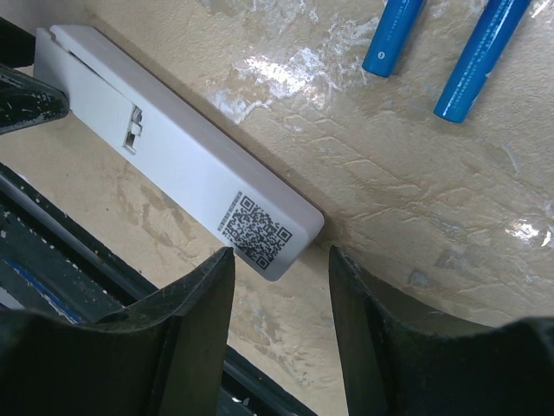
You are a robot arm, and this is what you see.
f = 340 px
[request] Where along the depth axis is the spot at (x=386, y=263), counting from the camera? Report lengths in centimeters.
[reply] 14.6 centimeters
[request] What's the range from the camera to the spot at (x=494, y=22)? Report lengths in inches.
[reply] 3.6 inches
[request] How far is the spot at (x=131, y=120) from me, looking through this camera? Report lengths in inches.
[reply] 5.8 inches
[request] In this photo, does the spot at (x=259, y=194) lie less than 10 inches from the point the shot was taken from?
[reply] Yes
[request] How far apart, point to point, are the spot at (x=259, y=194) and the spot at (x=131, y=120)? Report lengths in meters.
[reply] 0.068 meters
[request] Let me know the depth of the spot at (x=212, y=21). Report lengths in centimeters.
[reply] 13.7 centimeters
